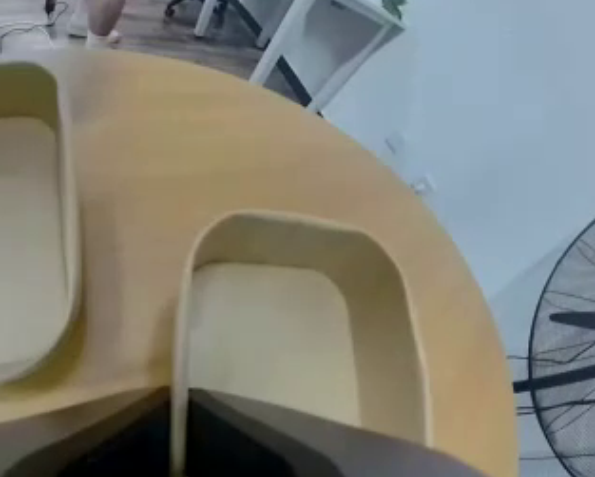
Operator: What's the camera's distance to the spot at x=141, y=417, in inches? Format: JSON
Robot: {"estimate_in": 3}
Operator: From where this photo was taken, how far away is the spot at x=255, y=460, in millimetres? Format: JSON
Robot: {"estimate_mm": 67}
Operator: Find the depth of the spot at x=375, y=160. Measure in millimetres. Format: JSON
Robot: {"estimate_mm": 368}
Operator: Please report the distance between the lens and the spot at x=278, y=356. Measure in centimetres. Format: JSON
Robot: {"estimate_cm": 15}
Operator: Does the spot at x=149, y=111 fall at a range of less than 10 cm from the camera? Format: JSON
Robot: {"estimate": false}
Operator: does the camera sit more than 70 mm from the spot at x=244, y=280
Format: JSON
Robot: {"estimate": true}
